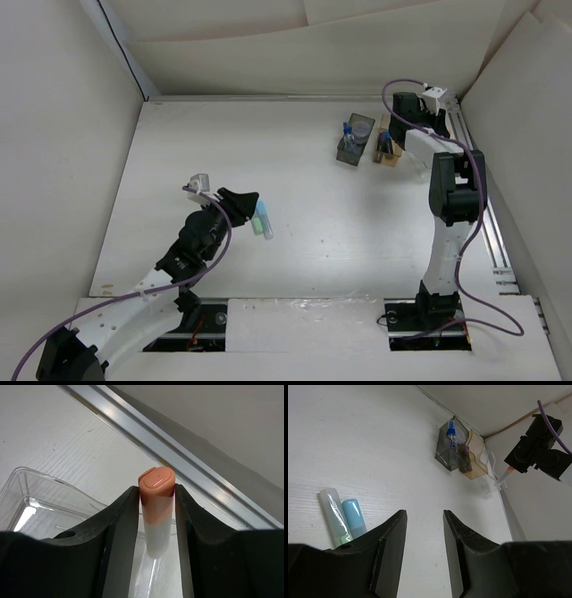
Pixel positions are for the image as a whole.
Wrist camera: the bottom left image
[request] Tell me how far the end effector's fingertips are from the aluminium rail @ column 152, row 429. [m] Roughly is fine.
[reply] 0.20 m
